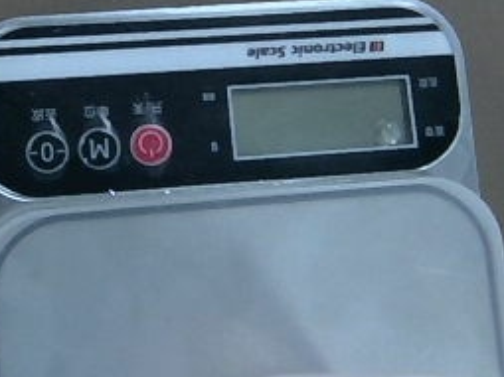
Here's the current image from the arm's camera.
Operator: how far apart the red button at (x=149, y=143) and the LCD display at (x=329, y=117)
Tell me briefly.
Robot: Just about 5.2 centimetres.
Operator: Not the length, the width: how wide is the LCD display at (x=329, y=117)? Tell me briefly.
Robot: Around 2.0 centimetres, I'd say.
